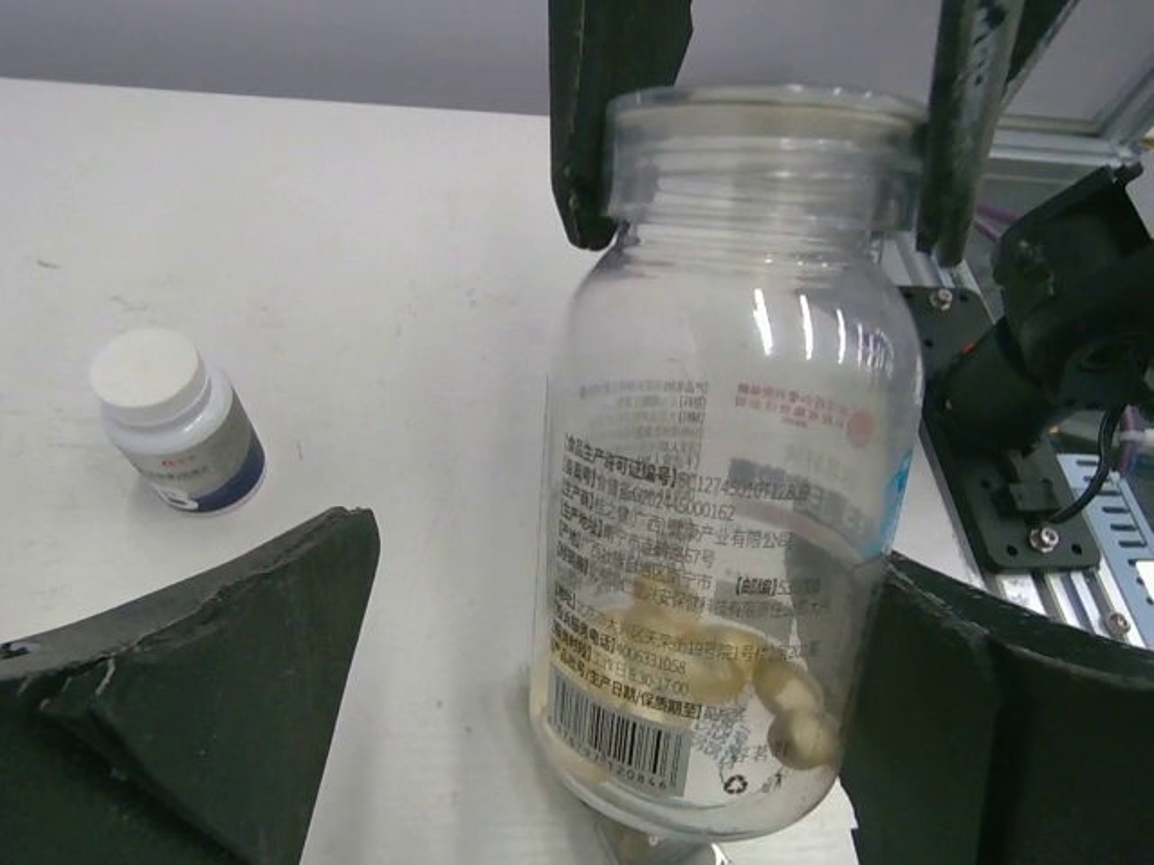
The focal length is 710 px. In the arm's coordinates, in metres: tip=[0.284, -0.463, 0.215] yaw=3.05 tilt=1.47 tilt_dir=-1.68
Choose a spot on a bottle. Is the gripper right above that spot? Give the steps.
Bottle: at (734, 377)
Where the gripper would land: (578, 525)
Gap right in the image: about 0.009 m
Gap up in the image: about -0.021 m, after correcting for the viewing angle (in raw pixels, the point is above the landing spot)
Image right, in the arm's axes = (cos(yaw), sin(yaw)) = (cos(3.05), sin(3.05)) = (-0.996, 0.091)
Image up, in the arm's axes = (-sin(yaw), cos(yaw)) = (-0.091, -0.996)
Move = gap right * image right + gap up * image up = 0.009 * (-0.996, 0.091) + (-0.021) * (-0.091, -0.996) = (-0.007, 0.022) m
Target = tip + move = (0.284, -0.463) + (-0.007, 0.022) = (0.277, -0.441) m
Length of the move = sqrt((-0.007)^2 + 0.022^2) = 0.023 m
Lined up (within 0.02 m)? 0.023 >= 0.02, so no
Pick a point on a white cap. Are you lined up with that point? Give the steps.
White cap: at (150, 377)
Where the gripper would land: (578, 525)
Gap right in the image: about -0.156 m
Gap up in the image: about 0.100 m
Image right, in the arm's axes = (cos(yaw), sin(yaw)) = (cos(3.05), sin(3.05)) = (-0.996, 0.091)
Image up, in the arm's axes = (-sin(yaw), cos(yaw)) = (-0.091, -0.996)
Move = gap right * image right + gap up * image up = -0.156 * (-0.996, 0.091) + 0.100 * (-0.091, -0.996) = (0.146, -0.114) m
Target = tip + move = (0.284, -0.463) + (0.146, -0.114) = (0.430, -0.577) m
Length of the move = sqrt(0.146^2 + (-0.114)^2) = 0.185 m
Lined up (within 0.02 m)? 0.185 >= 0.02, so no
